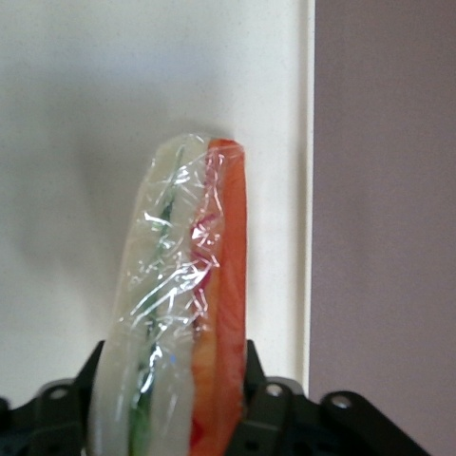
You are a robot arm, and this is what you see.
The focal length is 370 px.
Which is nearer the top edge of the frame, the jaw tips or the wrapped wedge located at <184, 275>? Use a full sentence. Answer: The wrapped wedge located at <184, 275> is nearer the top of the frame than the jaw tips.
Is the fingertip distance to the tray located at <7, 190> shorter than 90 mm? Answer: no
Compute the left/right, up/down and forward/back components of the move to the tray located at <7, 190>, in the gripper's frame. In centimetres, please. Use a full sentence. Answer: In the end effector's own frame, reaching the tray located at <7, 190> takes a move of 9.5 cm left, 6.8 cm up and 4.9 cm forward.
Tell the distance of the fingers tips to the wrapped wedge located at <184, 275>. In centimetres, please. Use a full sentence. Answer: The wrapped wedge located at <184, 275> is located 4.6 cm from the end effector's fingertips.
